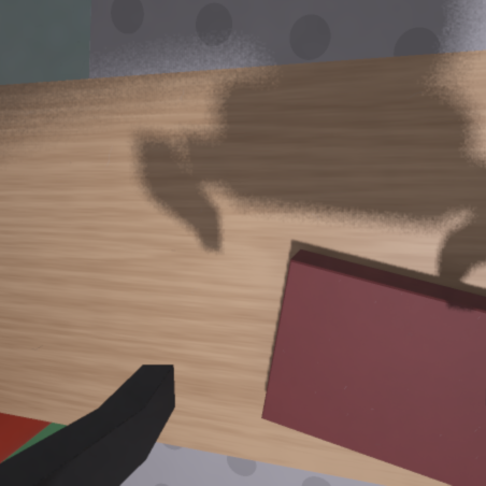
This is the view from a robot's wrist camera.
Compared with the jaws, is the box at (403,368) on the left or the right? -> right
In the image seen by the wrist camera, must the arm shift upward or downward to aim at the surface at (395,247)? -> up
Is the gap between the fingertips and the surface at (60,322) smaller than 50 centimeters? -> yes
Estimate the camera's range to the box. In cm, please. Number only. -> 18.7
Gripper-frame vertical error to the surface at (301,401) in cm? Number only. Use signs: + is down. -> +4.7
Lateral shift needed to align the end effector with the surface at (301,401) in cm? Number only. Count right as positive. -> -0.9
